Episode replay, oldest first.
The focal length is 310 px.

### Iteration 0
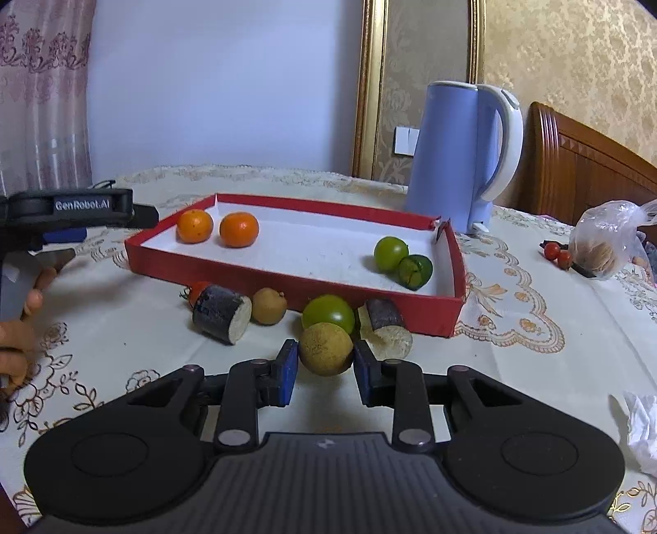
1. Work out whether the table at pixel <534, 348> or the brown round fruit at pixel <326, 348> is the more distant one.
The table.
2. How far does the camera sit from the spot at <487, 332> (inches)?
8.9 inches.
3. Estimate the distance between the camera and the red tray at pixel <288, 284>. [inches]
8.9 inches.
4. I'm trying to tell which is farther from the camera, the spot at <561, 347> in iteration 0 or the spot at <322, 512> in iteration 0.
The spot at <561, 347> in iteration 0.
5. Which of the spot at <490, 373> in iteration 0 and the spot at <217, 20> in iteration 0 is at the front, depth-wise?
The spot at <490, 373> in iteration 0.

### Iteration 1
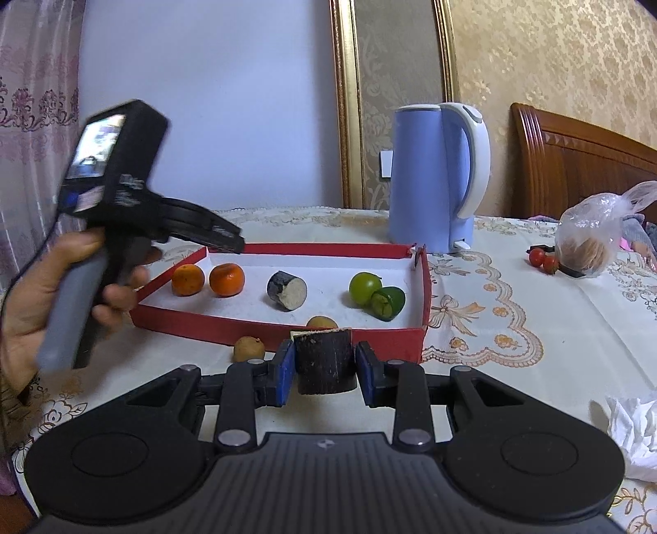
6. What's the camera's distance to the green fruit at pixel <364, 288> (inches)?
12.3 inches.
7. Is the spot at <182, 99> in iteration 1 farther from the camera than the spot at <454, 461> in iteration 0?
Yep.
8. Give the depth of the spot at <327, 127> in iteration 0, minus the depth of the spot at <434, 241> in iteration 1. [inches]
21.4 inches.
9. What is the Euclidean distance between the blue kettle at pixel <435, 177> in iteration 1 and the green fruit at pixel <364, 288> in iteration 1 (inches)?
9.0 inches.
